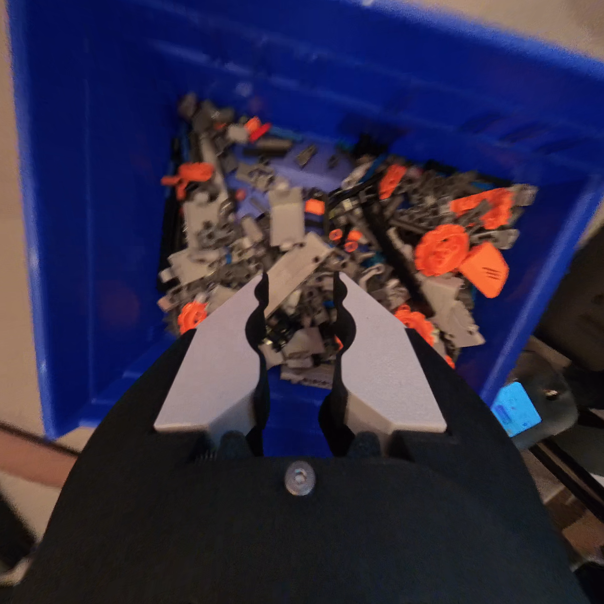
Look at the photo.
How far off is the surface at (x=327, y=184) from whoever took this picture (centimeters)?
Estimated at 19.4 centimeters.
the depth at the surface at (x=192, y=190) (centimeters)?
18.7 centimeters or so.
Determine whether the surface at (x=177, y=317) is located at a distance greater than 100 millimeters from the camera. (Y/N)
Y
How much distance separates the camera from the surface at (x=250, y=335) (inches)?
3.7 inches from the camera.
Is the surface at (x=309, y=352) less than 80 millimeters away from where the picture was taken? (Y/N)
N
